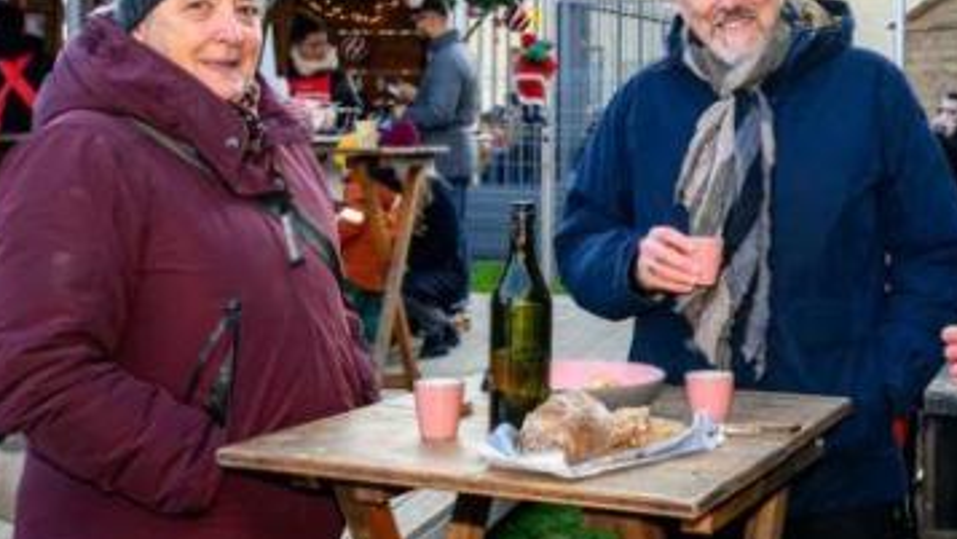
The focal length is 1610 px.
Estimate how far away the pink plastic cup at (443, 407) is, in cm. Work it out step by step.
Endpoints: (440, 377), (440, 444)
Physical size ≈ 9.7 cm
Size in the image = 444 − 377 = 67 px
Distance = focal length × physical size / size in the image = 1610 × 9.7 / 67 = 233.1 cm
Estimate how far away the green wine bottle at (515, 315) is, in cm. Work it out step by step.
Endpoints: (528, 202), (516, 428)
Physical size ≈ 35.5 cm
Size in the image = √((528 − 516)² + (428 − 202)²) = 226 px
Distance = focal length × physical size / size in the image = 1610 × 35.5 / 226 = 252.9 cm
